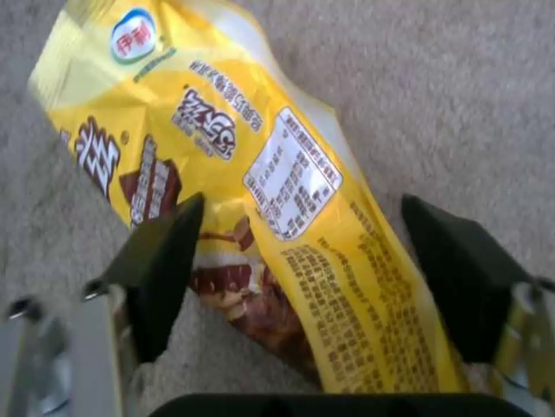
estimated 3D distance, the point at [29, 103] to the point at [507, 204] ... 22 centimeters
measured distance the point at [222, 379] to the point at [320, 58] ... 11 centimeters
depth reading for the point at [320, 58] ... 13 centimeters
